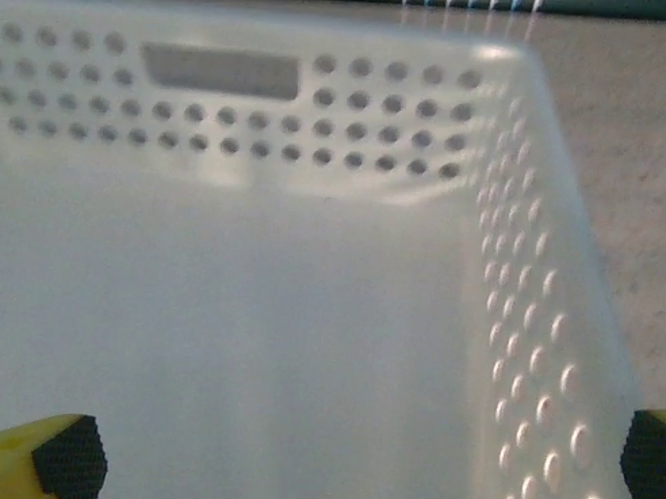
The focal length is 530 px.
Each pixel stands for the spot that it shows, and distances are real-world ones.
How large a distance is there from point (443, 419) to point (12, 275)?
0.602 feet

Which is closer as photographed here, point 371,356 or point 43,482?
point 43,482

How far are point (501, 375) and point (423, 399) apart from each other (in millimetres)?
29

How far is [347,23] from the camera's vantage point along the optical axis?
21.2cm

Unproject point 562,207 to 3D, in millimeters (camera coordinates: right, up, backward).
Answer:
(65, 12, -147)

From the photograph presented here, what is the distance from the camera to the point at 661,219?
25.8cm

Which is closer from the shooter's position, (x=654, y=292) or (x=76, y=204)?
(x=654, y=292)

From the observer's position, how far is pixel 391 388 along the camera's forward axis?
0.191 meters

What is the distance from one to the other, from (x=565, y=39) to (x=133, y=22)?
32.1 centimetres

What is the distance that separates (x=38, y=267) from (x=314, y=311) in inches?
4.71

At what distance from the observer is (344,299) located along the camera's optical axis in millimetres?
217

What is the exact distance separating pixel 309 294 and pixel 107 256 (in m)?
0.090

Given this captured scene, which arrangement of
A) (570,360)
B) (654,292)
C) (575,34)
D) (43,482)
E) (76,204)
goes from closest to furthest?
(43,482)
(570,360)
(654,292)
(76,204)
(575,34)

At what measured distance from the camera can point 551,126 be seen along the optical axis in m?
0.172

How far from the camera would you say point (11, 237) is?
239 mm

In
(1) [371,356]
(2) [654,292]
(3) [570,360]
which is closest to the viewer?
(3) [570,360]

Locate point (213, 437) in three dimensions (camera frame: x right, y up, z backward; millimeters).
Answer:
(-40, -63, -178)

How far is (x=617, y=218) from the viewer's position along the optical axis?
0.258 m

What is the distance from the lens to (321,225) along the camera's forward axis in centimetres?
24.6

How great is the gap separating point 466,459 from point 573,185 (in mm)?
94

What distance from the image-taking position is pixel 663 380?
7.75 inches

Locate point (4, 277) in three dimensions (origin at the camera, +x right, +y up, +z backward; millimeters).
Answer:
(-136, -12, -224)

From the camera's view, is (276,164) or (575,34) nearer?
(276,164)
